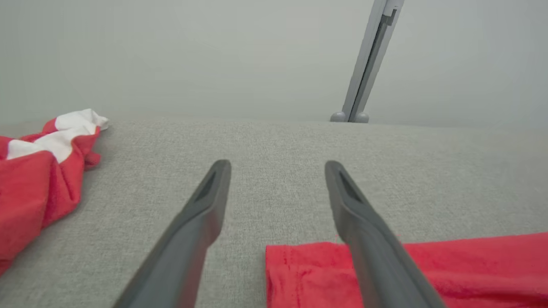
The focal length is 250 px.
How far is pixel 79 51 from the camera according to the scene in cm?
54.1

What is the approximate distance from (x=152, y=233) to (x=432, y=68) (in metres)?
0.713

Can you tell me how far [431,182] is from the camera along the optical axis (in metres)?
0.266

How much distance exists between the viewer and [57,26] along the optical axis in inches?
20.00

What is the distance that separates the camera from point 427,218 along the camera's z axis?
8.79 inches

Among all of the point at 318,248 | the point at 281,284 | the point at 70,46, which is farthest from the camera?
the point at 70,46

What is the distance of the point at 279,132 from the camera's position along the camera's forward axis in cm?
33.9

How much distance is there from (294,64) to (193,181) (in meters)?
0.441

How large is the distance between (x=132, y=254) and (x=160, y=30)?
19.69 inches

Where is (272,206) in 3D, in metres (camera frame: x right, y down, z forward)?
(-0.001, 0.047, 0.223)

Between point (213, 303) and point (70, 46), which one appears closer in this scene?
point (213, 303)

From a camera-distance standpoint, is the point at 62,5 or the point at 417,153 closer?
the point at 417,153

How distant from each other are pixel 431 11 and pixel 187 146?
604mm

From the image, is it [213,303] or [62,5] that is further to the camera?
[62,5]

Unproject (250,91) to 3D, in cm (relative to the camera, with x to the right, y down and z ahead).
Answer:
(-5.8, -15.6, 62.2)

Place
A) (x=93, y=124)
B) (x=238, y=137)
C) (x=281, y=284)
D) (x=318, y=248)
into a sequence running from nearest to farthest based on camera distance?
1. (x=281, y=284)
2. (x=318, y=248)
3. (x=93, y=124)
4. (x=238, y=137)

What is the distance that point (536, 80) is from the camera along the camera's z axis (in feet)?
2.131

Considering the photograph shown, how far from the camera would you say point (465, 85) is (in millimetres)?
650

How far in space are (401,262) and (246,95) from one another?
0.600 m

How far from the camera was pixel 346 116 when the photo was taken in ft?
2.266

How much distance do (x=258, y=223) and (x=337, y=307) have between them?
86mm

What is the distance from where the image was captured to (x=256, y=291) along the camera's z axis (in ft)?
0.542

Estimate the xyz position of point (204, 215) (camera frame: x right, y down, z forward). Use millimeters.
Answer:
(-21, 19, 78)
